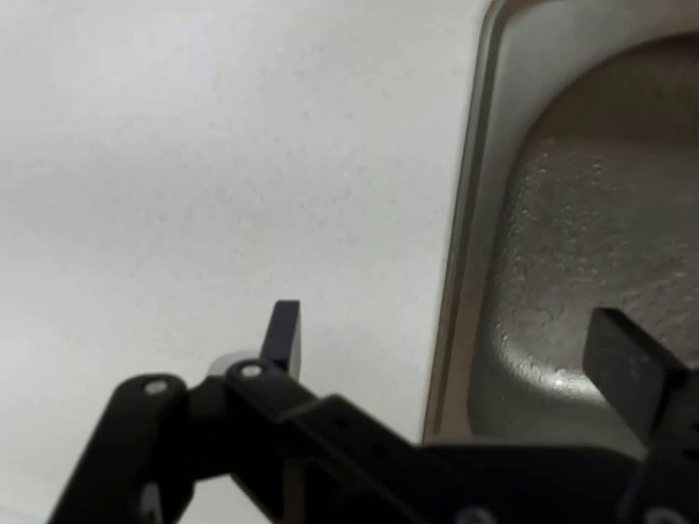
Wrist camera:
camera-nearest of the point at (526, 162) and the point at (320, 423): the point at (320, 423)
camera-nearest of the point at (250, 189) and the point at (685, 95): the point at (250, 189)
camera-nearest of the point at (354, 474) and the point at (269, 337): the point at (354, 474)
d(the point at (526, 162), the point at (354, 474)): 450 millimetres
